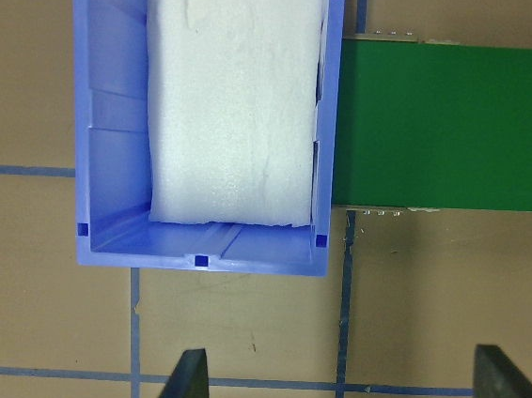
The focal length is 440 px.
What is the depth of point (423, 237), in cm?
48.7
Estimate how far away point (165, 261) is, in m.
0.347
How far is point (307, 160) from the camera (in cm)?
44.2
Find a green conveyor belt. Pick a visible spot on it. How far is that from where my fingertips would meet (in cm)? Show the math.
Where the fingertips would meet: at (337, 357), depth: about 16.0 cm
Green conveyor belt: at (447, 127), depth: about 40.0 cm
Forward = object depth - fingertip depth = 40.0 - 16.0 = 24.0 cm
Right of the fingertips: about 12.0 cm
Down from the fingertips: about -12.6 cm
Straight-line distance = sqrt(forward^2 + right^2 + down^2) = sqrt(24.0^2 + 12.0^2 + (-12.6)^2) = 29.6 cm
